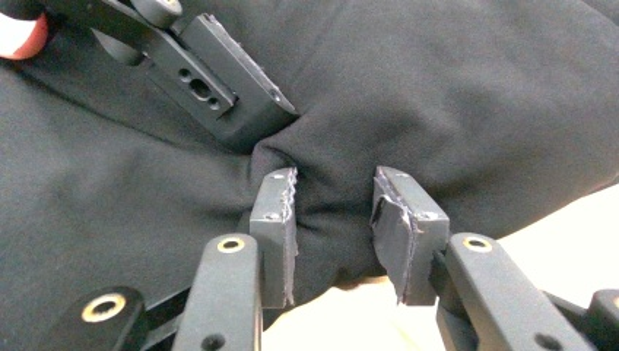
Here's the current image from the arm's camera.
**Question:** Quick sanity check: the spot at (501, 139) more than 6 cm out from the camera? Write 1 for yes and 0 for no.
**Answer:** 1

**Question:** Where in the image do you see the cloth, and how far from the camera (in cm)?
**Answer:** (437, 95), 12.8 cm

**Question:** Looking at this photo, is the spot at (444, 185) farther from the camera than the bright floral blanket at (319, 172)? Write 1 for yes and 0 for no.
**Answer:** The camera can't see the bright floral blanket from here.

